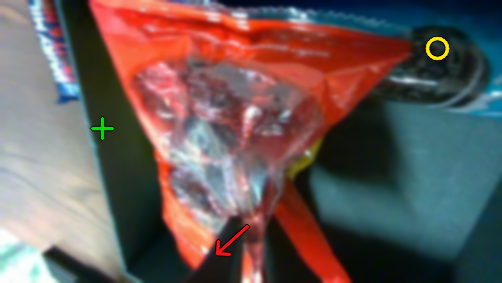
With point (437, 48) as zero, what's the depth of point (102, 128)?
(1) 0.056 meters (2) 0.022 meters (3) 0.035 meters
(1)
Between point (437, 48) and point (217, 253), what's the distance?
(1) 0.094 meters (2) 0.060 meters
(1)
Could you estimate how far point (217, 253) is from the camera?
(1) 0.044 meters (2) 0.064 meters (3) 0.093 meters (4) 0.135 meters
(2)
